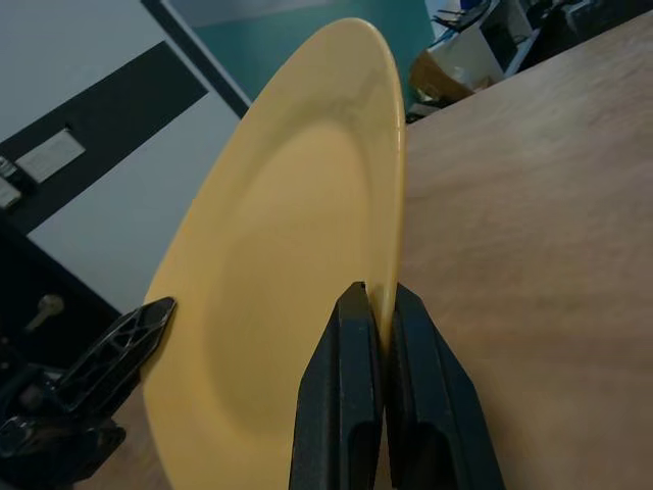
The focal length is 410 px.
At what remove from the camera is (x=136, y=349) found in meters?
0.214

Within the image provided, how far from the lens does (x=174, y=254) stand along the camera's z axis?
0.255 meters

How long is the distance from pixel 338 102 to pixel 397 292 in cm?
9.2

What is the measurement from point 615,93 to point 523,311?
23.8cm

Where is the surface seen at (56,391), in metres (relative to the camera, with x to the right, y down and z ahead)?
(-0.140, 0.081, 0.216)

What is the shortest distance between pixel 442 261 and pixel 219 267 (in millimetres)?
174

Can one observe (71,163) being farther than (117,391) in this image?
Yes

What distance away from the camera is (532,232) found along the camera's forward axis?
0.277 m

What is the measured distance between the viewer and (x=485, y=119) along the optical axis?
479 millimetres

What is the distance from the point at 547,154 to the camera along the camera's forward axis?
0.338m

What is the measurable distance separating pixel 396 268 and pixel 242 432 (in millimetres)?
111

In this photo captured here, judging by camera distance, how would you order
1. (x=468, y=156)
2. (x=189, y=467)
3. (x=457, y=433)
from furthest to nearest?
(x=468, y=156) > (x=189, y=467) > (x=457, y=433)

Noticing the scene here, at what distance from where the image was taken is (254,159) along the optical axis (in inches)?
8.73

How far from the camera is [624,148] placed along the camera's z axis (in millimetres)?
284

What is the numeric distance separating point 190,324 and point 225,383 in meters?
0.051

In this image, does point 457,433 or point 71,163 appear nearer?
point 457,433

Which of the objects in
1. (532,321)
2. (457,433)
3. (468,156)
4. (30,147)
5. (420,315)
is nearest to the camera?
(457,433)

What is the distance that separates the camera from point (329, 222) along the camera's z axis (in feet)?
0.495

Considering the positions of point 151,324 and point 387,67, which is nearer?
point 387,67

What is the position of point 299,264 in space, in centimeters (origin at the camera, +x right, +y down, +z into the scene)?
(-1.0, 1.1, 15.9)

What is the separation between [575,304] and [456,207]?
6.75 inches

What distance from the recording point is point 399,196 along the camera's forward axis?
0.290 ft

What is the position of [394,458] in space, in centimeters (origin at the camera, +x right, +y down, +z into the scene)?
(1.2, 3.8, 7.0)
